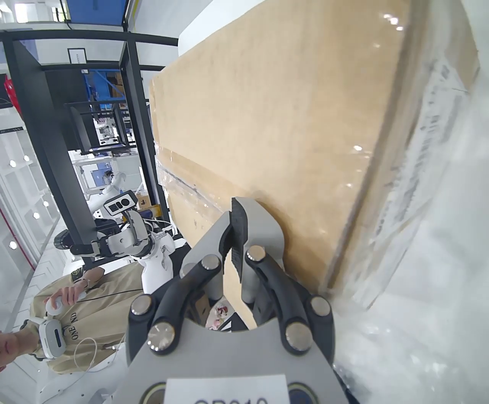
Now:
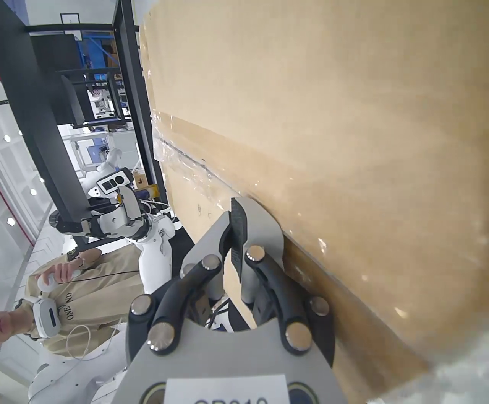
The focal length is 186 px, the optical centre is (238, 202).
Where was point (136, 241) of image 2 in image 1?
[140, 258]
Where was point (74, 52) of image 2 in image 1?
[81, 83]
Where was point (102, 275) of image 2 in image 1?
[106, 295]
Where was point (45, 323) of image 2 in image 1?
[50, 343]
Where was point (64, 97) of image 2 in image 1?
[73, 126]
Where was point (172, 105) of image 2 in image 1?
[174, 140]
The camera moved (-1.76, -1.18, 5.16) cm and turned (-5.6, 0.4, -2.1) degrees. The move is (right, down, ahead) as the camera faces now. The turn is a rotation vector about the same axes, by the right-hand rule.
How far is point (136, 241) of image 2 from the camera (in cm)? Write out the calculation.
Match in image 1: (140, 258)
Lens distortion: small
Corrected for the turn = (140, 258) rotated by (5.6, -0.4, 2.1) degrees = (139, 235)
Shift in y = 235 - 241 = -6 px, too small to triangulate
Depth by eye ≈ 44.6 cm
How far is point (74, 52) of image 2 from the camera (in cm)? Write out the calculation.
Match in image 1: (81, 83)
Lens distortion: too large to triangulate
Depth by eye ≈ 204.3 cm
